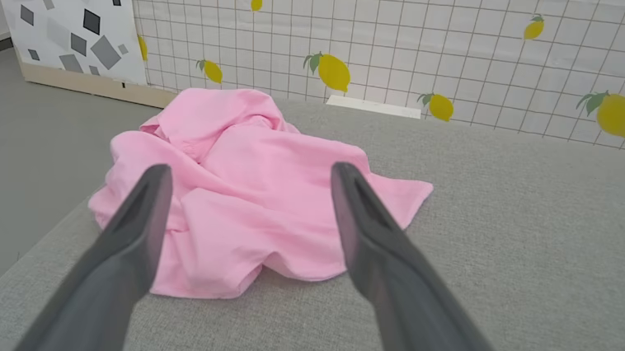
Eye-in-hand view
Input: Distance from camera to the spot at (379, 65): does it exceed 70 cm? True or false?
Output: true
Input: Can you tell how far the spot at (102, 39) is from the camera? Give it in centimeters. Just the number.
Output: 108.6
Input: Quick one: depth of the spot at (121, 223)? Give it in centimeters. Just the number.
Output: 8.3
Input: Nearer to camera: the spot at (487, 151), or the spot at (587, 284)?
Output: spot at (587, 284)
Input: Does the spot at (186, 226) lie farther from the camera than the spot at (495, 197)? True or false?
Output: false
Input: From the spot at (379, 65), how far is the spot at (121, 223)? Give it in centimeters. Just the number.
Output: 93.7
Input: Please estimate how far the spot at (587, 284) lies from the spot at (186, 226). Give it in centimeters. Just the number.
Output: 26.8
